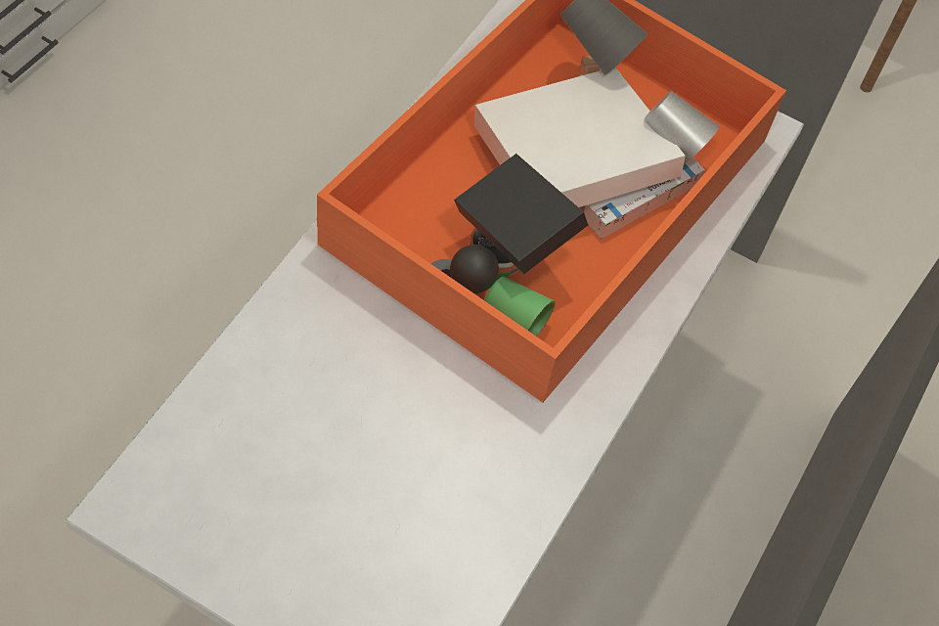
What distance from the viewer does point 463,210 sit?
1.90 m

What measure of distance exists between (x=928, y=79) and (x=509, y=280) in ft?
5.71

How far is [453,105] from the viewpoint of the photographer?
2.05m

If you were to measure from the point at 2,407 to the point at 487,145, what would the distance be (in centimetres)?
111.9

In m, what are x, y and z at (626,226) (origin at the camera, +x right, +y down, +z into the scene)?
(0.232, -0.128, 2.020)

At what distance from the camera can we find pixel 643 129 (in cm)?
200.9

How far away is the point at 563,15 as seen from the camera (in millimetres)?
2038

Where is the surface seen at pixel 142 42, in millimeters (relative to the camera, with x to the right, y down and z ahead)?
(-730, -603, 3049)

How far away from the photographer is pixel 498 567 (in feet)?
5.66

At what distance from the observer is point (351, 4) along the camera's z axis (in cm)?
316.5

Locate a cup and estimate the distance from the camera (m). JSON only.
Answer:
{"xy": [520, 304], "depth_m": 1.848}

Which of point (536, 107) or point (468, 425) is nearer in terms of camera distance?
point (468, 425)

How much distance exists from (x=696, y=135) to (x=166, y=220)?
1.26 meters

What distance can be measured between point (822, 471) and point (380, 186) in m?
0.86

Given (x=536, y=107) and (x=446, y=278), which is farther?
(x=536, y=107)

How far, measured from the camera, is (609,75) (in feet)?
6.85

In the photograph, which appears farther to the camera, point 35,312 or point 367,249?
point 35,312

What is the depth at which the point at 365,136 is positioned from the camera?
2.96 metres
